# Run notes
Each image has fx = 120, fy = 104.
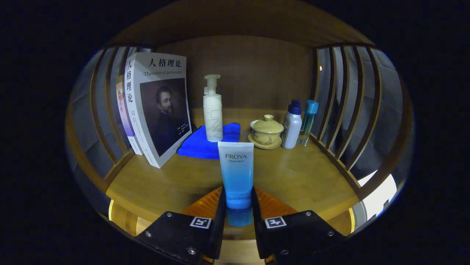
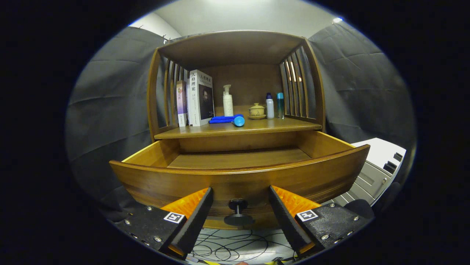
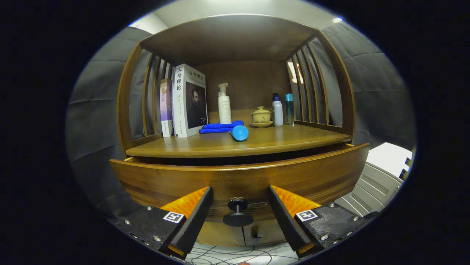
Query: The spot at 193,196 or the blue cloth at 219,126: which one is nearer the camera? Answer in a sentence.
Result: The spot at 193,196 and the blue cloth at 219,126 differ in depth, and the closer of them is the spot at 193,196.
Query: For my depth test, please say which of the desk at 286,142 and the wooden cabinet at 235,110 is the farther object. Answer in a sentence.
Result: Comparing the wooden cabinet at 235,110 and the desk at 286,142, the more distant object is the wooden cabinet.
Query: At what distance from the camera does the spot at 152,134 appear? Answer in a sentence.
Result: The spot at 152,134 lies at roughly 31.9 centimeters from the camera.
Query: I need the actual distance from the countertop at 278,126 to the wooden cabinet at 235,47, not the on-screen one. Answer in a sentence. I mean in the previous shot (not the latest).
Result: The vector from the countertop at 278,126 to the wooden cabinet at 235,47 has a length of 40.5 centimeters.
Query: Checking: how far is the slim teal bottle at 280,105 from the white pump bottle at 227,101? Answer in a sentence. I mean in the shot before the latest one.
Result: The distance from the slim teal bottle at 280,105 to the white pump bottle at 227,101 is 24.8 centimeters.
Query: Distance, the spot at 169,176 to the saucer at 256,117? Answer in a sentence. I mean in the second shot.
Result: The direct distance between the spot at 169,176 and the saucer at 256,117 works out to 44.8 centimeters.
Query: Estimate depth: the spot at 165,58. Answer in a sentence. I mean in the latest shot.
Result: Along the camera's viewing axis, the spot at 165,58 is 30.6 centimeters out.
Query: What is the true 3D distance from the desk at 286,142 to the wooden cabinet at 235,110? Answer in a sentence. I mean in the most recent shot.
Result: The distance of the desk at 286,142 from the wooden cabinet at 235,110 is about 35.7 centimeters.
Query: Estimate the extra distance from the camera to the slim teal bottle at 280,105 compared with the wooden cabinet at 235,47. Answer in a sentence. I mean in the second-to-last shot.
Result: The offset in depth of the slim teal bottle at 280,105 relative to the wooden cabinet at 235,47 is 17.1 centimeters.
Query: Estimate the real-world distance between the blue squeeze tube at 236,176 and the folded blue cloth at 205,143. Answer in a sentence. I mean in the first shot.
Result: The distance separating the blue squeeze tube at 236,176 and the folded blue cloth at 205,143 is roughly 16.5 centimeters.
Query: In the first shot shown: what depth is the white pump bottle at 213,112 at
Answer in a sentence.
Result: From the lens, the white pump bottle at 213,112 is about 24.8 centimeters away.
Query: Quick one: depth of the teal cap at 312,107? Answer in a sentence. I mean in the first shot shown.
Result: From where the picture was taken, the teal cap at 312,107 is about 24.8 centimeters away.
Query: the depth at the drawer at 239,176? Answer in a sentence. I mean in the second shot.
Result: The drawer at 239,176 is at a depth of 13.7 centimeters.
